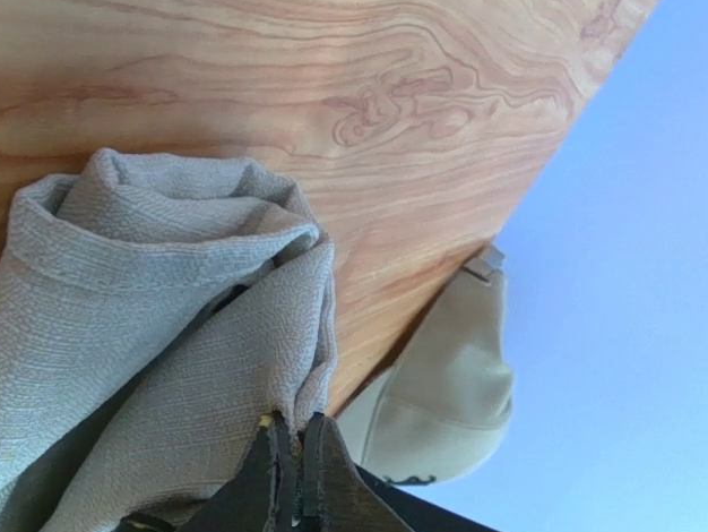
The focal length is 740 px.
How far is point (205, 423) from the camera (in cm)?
15.6
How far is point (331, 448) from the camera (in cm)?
11.7
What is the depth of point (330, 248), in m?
0.168
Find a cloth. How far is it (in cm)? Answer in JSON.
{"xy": [158, 301], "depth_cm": 14.4}
